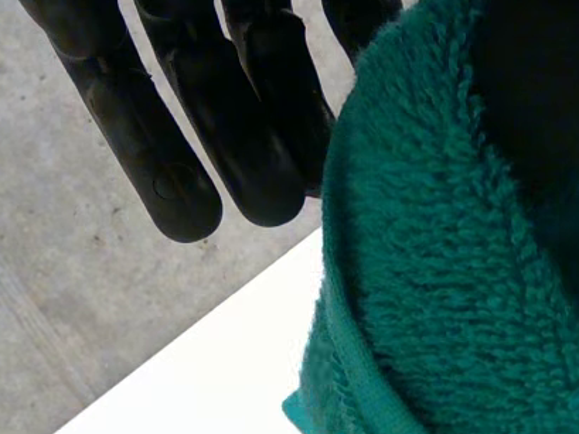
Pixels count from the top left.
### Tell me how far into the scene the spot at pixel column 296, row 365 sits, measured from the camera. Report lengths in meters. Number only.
0.465

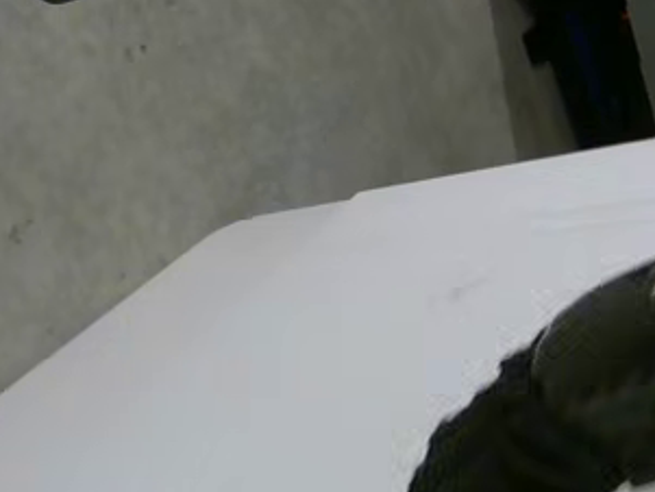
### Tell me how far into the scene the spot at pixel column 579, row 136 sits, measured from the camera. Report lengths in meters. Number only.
1.985

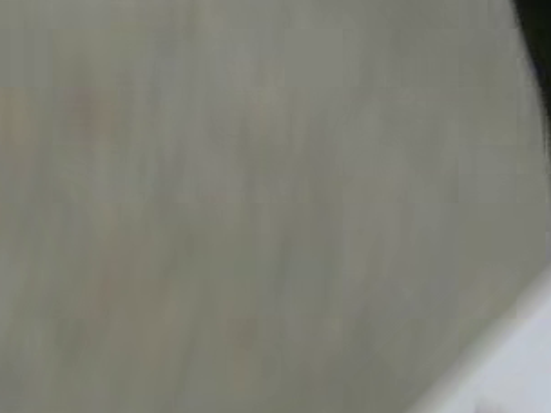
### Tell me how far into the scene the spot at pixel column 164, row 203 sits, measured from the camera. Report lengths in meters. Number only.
0.596

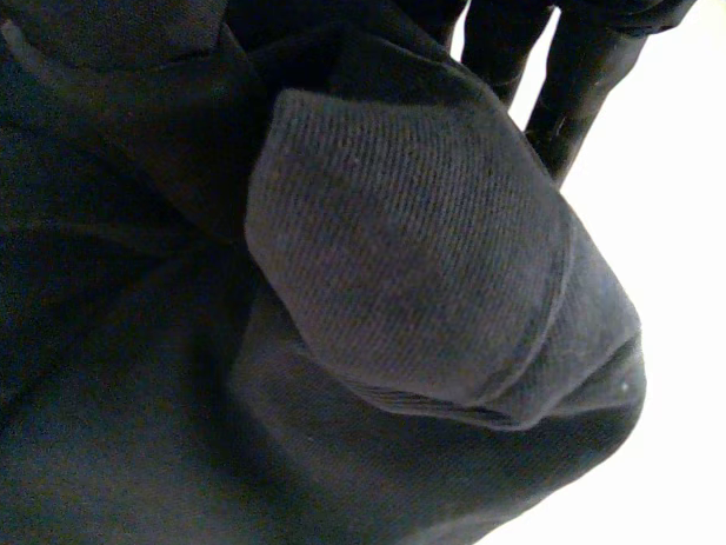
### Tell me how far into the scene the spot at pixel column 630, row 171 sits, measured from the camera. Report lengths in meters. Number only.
0.721

